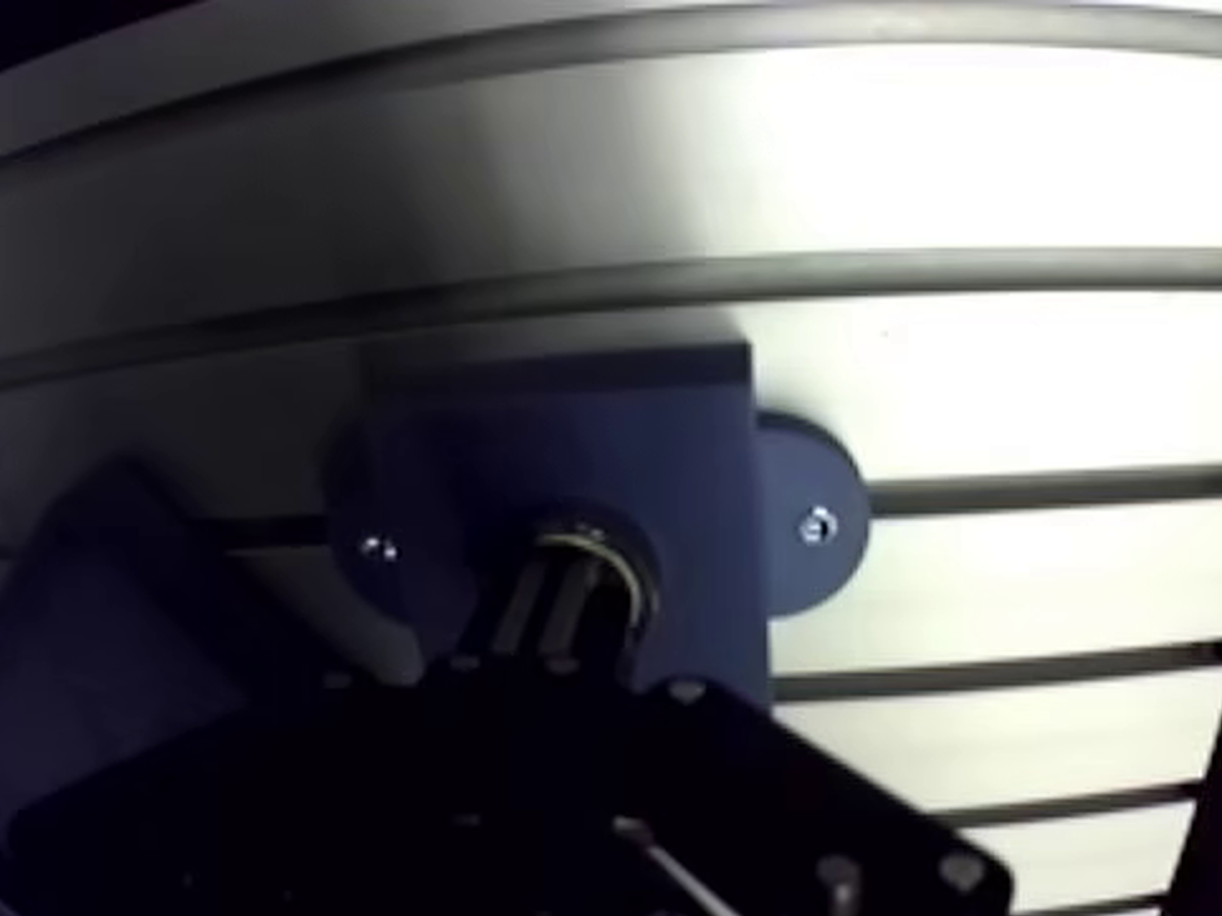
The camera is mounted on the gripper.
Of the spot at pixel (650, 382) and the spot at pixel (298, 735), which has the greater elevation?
It's the spot at pixel (298, 735).
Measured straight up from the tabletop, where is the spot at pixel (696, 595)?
Its height is 1.1 inches.
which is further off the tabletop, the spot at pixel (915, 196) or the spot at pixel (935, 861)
It's the spot at pixel (935, 861).
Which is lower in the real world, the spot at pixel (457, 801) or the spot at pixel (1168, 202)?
The spot at pixel (1168, 202) is lower.
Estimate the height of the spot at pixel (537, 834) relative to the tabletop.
Its height is 4.6 inches.
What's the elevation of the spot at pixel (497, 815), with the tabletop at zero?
Its height is 4.4 inches.
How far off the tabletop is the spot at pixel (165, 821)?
It's 4.5 inches up.
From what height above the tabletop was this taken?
It's 7.3 inches up.
